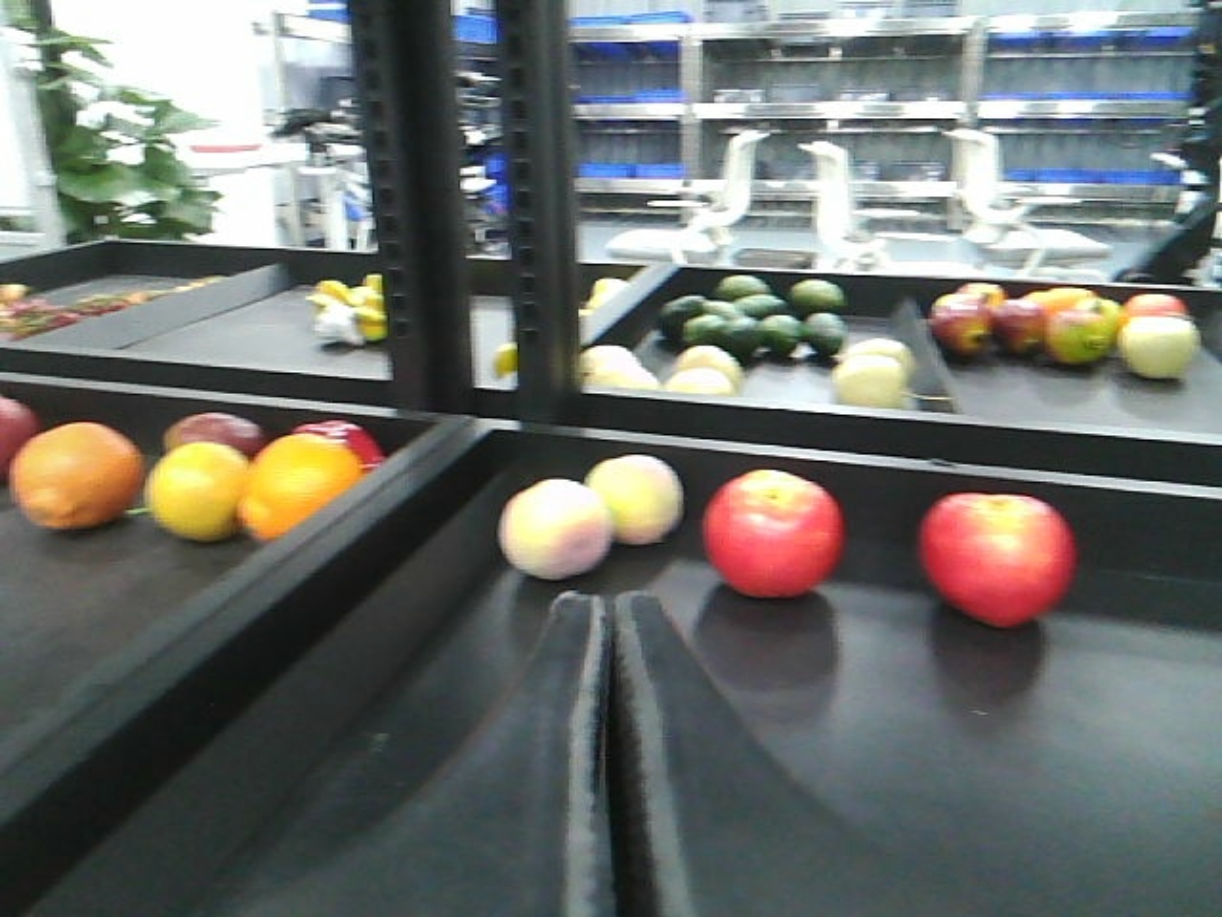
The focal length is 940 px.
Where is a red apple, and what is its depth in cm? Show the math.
Position in the image: (999, 553)
Opposite edges: (997, 495), (997, 625)
Apparent size = 625 - 495 = 130 px
True size ≈ 9.0 cm
Distance from the camera = focal length · true size / apparent size = 940 · 9.0 / 130 = 65.1 cm
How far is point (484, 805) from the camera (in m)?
0.07
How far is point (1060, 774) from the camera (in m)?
0.53
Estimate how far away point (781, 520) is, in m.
0.67
